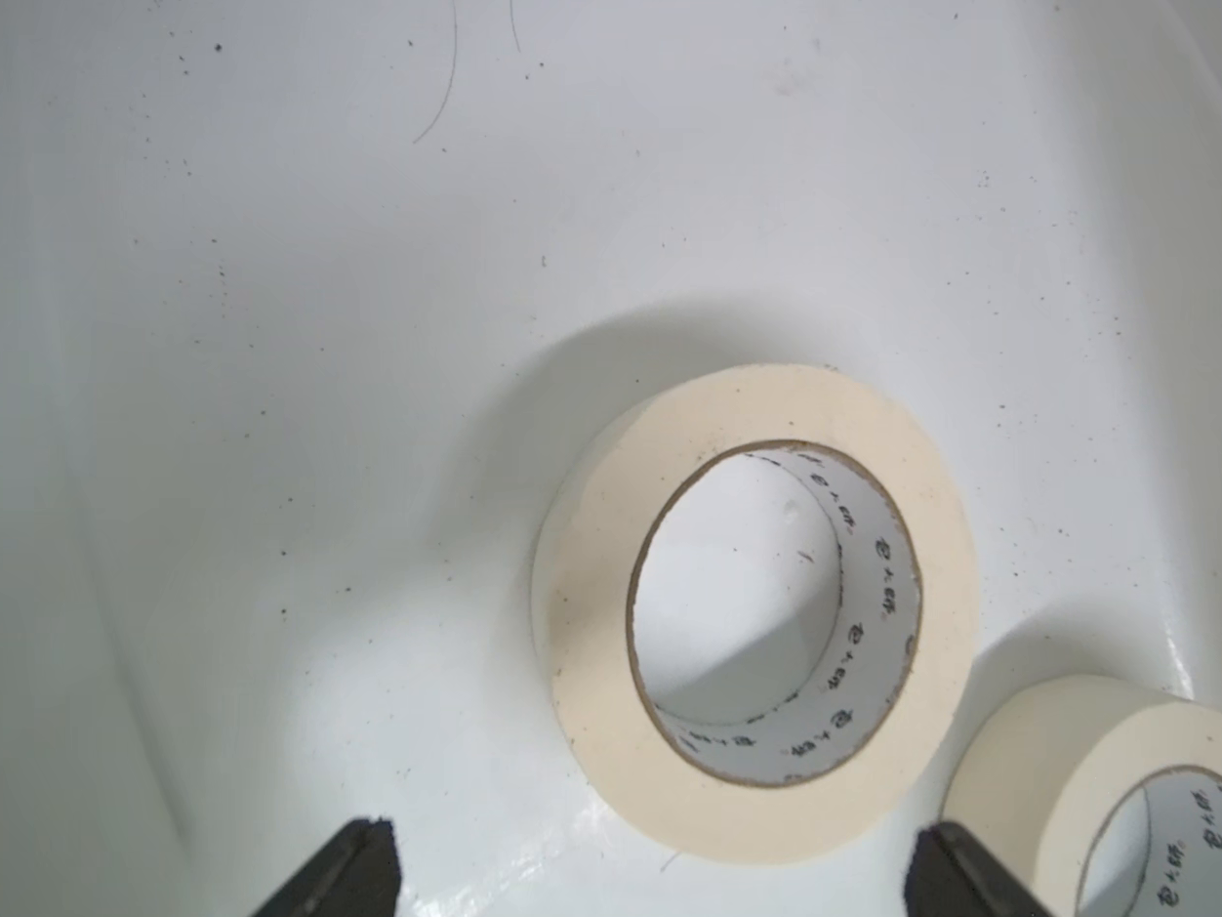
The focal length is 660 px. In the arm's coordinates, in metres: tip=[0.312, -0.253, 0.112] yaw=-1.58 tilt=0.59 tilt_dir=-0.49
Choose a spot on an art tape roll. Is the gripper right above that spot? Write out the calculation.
Art tape roll: at (771, 786)
Where the gripper would land: (598, 741)
Gap right in the image ≈ 0.042 m
Gap up in the image ≈ -0.014 m
Image right, in the arm's axes = (cos(yaw), sin(yaw)) = (cos(-1.58), sin(-1.58)) = (-0.009, -1.000)
Image up, in the arm's axes = (-sin(yaw), cos(yaw)) = (1.000, -0.009)
Move = gap right * image right + gap up * image up = 0.042 * (-0.009, -1.000) + (-0.014) * (1.000, -0.009) = (-0.014, -0.042) m
Goal = tip + move = (0.312, -0.253) + (-0.014, -0.042) = (0.298, -0.295) m
Length of the move = sqrt((-0.014)^2 + (-0.042)^2) = 0.044 m
Lined up (within 0.02 m)? 0.044 >= 0.02, so no
